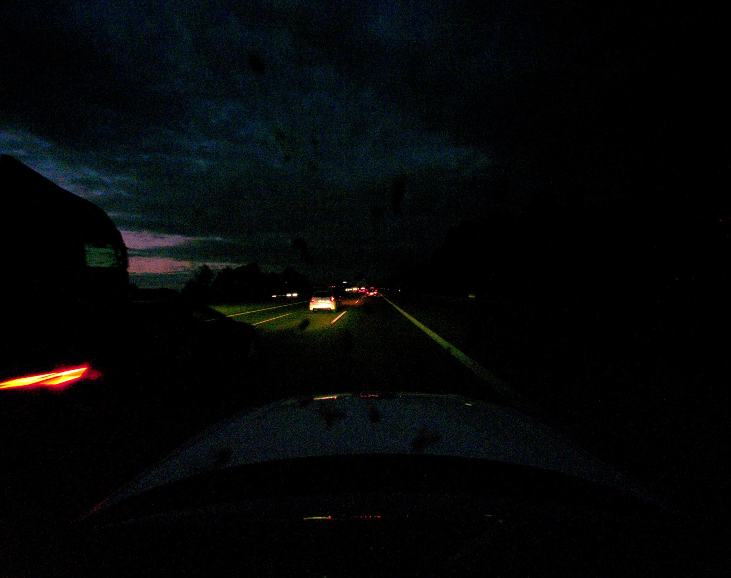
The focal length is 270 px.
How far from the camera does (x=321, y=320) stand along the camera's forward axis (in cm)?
1365

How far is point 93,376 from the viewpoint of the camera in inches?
92.8

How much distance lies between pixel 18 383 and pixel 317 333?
7.84 metres

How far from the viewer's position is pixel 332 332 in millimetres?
9769

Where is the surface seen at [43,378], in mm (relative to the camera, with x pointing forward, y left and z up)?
(2048, 2447, -669)

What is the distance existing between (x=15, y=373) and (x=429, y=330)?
911 cm

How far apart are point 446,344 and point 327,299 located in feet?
33.9

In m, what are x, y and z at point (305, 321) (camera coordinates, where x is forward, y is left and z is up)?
(13.30, 3.18, -1.66)

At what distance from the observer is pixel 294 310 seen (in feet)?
69.2

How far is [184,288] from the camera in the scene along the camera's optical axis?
49.9 metres

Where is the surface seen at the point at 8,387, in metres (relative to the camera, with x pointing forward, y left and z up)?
(1.82, 2.41, -0.66)

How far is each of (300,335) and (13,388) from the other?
7471mm

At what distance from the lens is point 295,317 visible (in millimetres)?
15725

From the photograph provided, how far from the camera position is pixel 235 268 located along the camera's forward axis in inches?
2652

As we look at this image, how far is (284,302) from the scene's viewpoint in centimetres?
3028

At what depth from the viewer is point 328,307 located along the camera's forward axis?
16.4m
